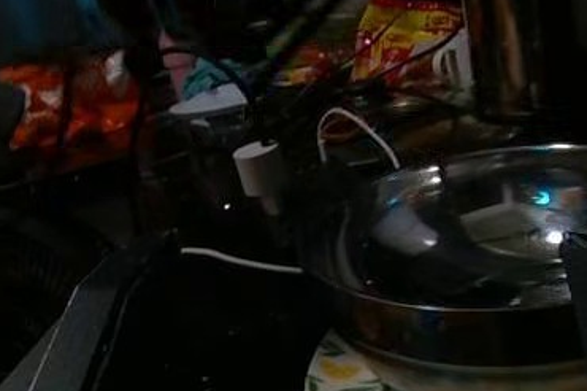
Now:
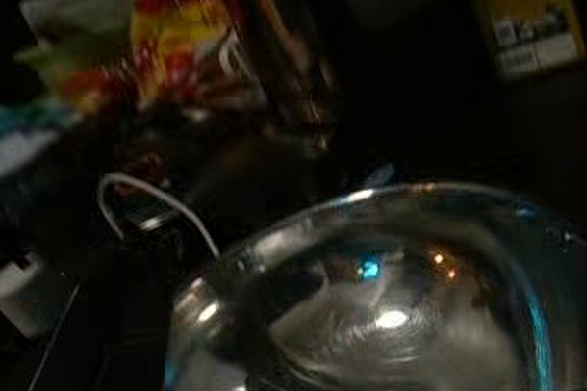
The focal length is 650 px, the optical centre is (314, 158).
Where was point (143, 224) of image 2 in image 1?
[345, 158]
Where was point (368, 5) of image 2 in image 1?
out of view
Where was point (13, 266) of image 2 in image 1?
[258, 143]
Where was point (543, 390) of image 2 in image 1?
out of view
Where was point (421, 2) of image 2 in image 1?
out of view
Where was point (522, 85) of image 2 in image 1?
out of view
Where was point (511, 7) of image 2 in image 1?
out of view
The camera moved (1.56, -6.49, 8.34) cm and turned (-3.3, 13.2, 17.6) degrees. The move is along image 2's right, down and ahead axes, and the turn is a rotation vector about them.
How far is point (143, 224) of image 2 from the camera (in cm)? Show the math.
In image 1: (345, 158)
Lens distortion: small
With the camera's turn undone = (345, 158) rotated by (3.3, -13.2, -17.6) degrees = (189, 134)
Parallax in y = 134 − 224 = -90 px
Pixels from centre = 134 − 158 = -24 px
Depth = (focal length × move down − pixels from centre × move ahead) / parallax = (650 × (-6.49) − (-24) × 8.34) / (-90) = (-4218.5 − (-200.16)) / (-90) = -4018.34 / (-90) = 44.6 cm
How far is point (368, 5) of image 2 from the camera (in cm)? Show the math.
In image 1: out of view, so can't triangulate
Depth ≈ 42.7 cm
